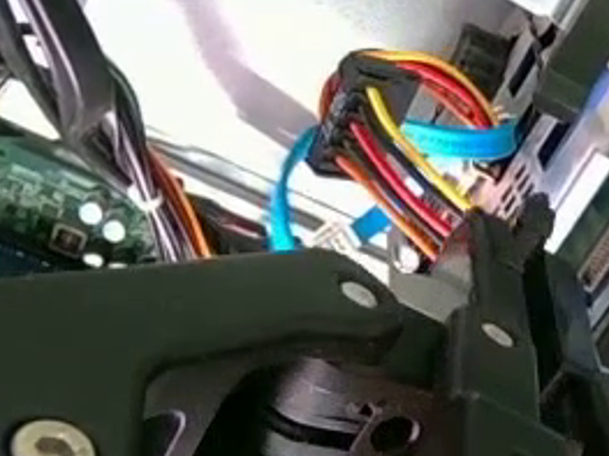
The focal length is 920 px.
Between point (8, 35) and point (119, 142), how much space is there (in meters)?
0.049

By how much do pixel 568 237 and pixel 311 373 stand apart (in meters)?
0.109

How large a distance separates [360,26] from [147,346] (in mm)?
254

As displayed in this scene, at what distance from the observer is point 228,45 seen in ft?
1.091

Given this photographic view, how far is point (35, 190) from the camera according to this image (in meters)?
0.342

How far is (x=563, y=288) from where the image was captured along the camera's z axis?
0.497ft

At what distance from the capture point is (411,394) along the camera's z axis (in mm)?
111

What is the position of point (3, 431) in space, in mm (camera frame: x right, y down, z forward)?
(-22, 15, 71)

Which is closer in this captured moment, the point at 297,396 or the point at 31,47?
the point at 297,396

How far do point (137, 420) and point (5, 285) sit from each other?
19mm

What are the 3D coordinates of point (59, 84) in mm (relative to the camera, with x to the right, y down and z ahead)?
(-54, -31, 219)

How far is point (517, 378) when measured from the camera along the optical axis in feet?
0.365

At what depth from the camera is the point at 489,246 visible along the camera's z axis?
14.9 centimetres

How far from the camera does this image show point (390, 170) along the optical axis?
189 millimetres

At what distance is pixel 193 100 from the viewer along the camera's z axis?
0.342 m

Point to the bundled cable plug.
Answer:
(441, 216)

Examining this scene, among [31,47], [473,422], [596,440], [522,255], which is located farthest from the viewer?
[31,47]

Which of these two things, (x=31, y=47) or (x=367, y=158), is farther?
(x=31, y=47)
